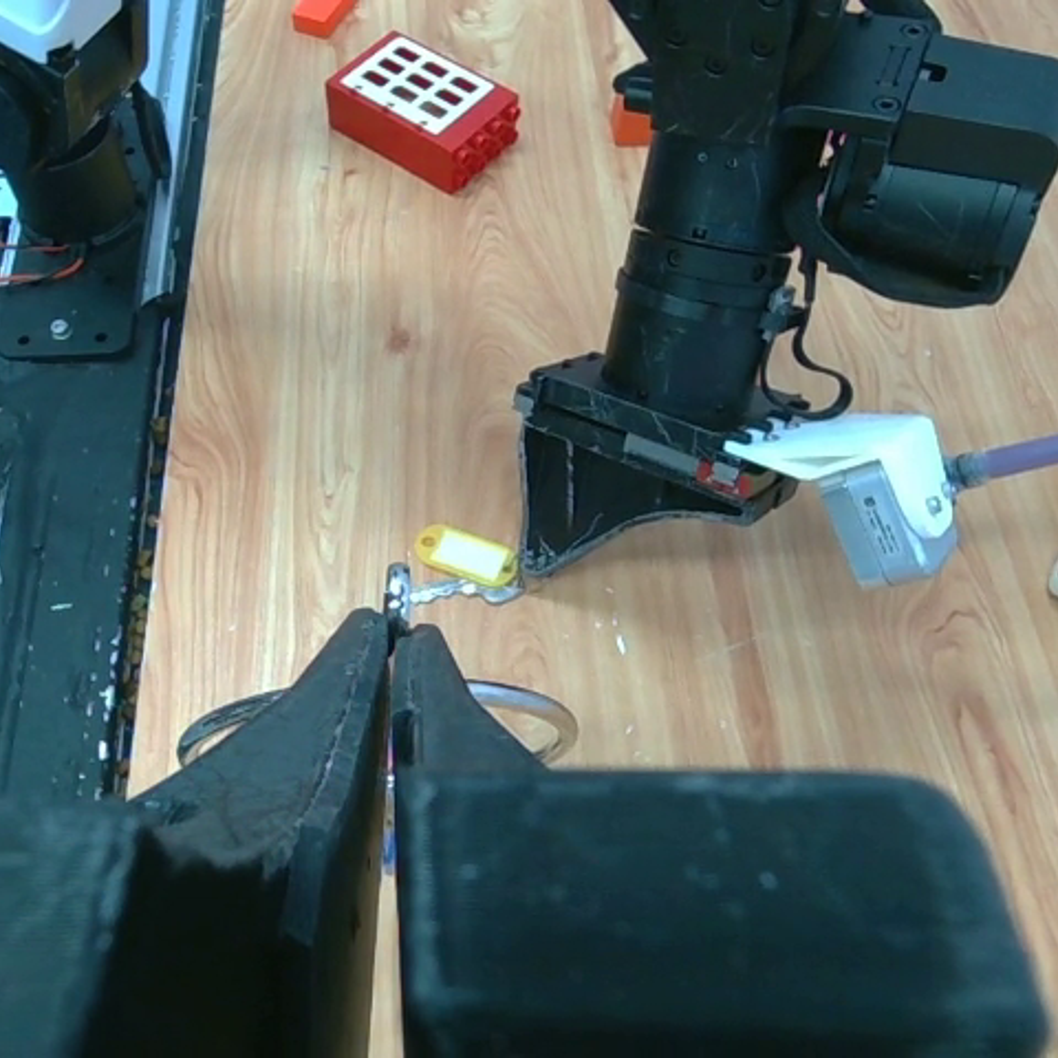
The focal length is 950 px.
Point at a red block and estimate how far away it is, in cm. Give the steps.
Pixel: (417, 109)
Endpoints: (346, 66), (499, 153)
Size in pixels = sqrt((499 - 346)**2 + (153 - 66)**2) = 176 px
True size ~ 10.5 cm
Distance from the camera = focal length * true size / size in pixels = 950 * 10.5 / 176 = 56.7 cm
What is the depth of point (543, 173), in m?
0.56
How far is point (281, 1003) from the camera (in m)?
0.06
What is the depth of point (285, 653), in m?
0.42
